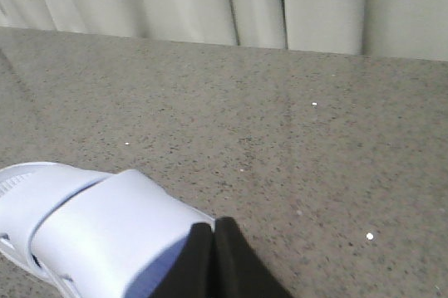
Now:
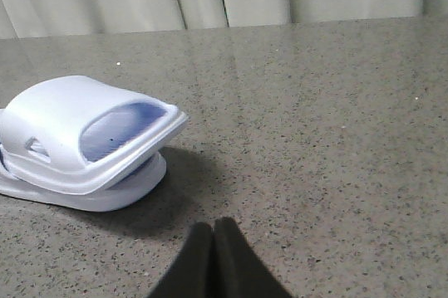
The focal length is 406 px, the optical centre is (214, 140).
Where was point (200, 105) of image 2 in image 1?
[254, 173]
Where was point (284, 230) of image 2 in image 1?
out of view
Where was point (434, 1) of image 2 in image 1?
out of view
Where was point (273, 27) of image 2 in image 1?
[341, 58]
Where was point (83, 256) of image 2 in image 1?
out of view
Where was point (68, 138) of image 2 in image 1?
[107, 296]
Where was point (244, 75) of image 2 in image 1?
[306, 132]
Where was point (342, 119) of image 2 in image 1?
[428, 232]
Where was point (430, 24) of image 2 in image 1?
out of view
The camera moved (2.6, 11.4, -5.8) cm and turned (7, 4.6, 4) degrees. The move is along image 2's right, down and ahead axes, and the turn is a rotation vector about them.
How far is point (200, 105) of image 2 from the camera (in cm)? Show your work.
Same point in image 1: (254, 173)
Lens distortion: small
Corrected for the turn = (254, 173) rotated by (-7, -4.6, -4) degrees = (226, 222)
Disparity in y = 222 - 105 = 117 px
Pixels from centre = 222 - 140 = 82 px
Depth = (focal length * move down - pixels from centre * move ahead) / disparity = (406 * 11.4 - 82 * (-5.8)) / 117 = (4628.4 - (-475.6)) / 117 = 5104 / 117 = 43.6 cm
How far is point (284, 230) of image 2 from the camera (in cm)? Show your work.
Same point in image 1: out of view, so can't triangulate
Depth by eye ≈ 27.1 cm
